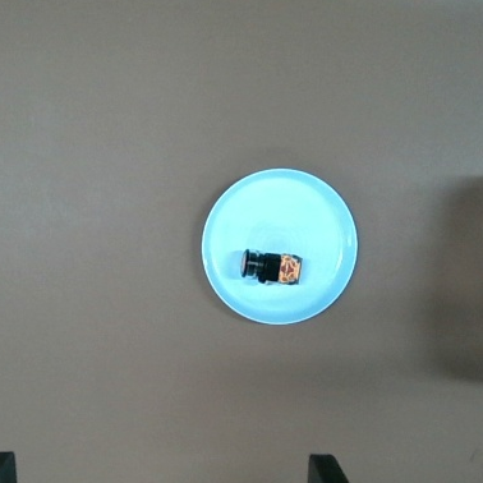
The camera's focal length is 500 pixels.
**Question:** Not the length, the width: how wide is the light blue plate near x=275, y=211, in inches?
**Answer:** 7 in

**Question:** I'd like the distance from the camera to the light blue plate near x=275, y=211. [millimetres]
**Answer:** 604 mm

